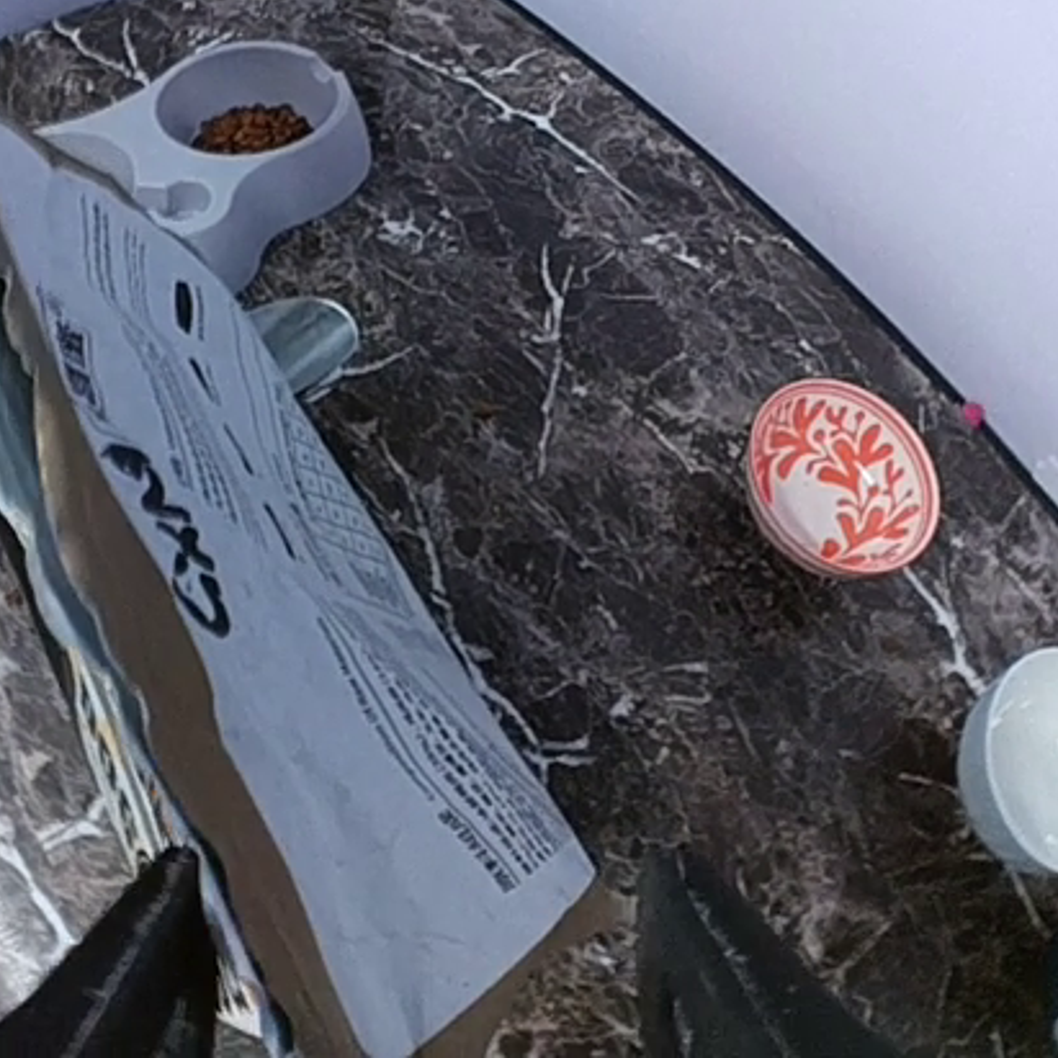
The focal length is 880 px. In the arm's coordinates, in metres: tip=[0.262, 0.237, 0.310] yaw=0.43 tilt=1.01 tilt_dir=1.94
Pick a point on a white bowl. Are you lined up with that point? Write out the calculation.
White bowl: at (1054, 747)
Going straight down, the gripper lands at: (407, 902)
Error right in the image ≈ 0.353 m
Error up in the image ≈ 0.053 m
Image right, in the arm's axes = (cos(yaw), sin(yaw)) = (cos(0.43), sin(0.43)) = (0.909, 0.417)
Image up, in the arm's axes = (-sin(yaw), cos(yaw)) = (-0.417, 0.909)
Move = error right * image right + error up * image up = 0.353 * (0.909, 0.417) + 0.053 * (-0.417, 0.909) = (0.299, 0.195) m
New position = tip + move = (0.262, 0.237) + (0.299, 0.195) = (0.561, 0.432) m
Length of the move = sqrt(0.299^2 + 0.195^2) = 0.357 m
Lined up (within 0.02 m)? 0.357 >= 0.02, so no
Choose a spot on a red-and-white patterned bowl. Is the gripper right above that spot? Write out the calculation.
Red-and-white patterned bowl: at (843, 477)
Going straight down, the gripper lands at: (407, 902)
Error right in the image ≈ 0.261 m
Error up in the image ≈ 0.224 m
Image right, in the arm's axes = (cos(yaw), sin(yaw)) = (cos(0.43), sin(0.43)) = (0.909, 0.417)
Image up, in the arm's axes = (-sin(yaw), cos(yaw)) = (-0.417, 0.909)
Move = error right * image right + error up * image up = 0.261 * (0.909, 0.417) + 0.224 * (-0.417, 0.909) = (0.144, 0.312) m
New position = tip + move = (0.262, 0.237) + (0.144, 0.312) = (0.406, 0.549) m
Length of the move = sqrt(0.144^2 + 0.312^2) = 0.344 m
Lined up (within 0.02 m)? 0.344 >= 0.02, so no
